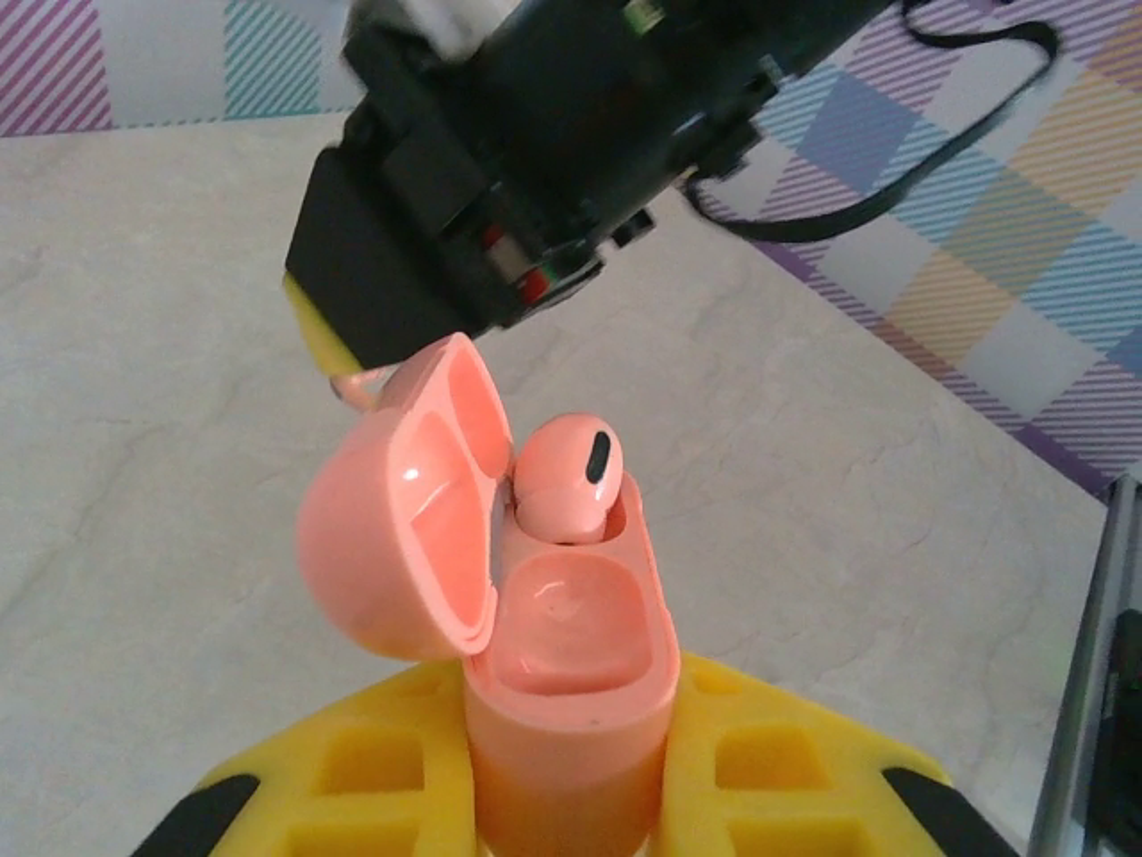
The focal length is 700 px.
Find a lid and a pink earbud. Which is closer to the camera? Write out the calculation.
Lid: at (398, 509), depth ≈ 5.6 cm
Pink earbud: at (568, 465), depth ≈ 9.2 cm
Compare the depths: 5.6 < 9.2
Answer: lid
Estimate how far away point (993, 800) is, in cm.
35.6
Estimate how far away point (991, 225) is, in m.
0.648
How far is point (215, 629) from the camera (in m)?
0.286
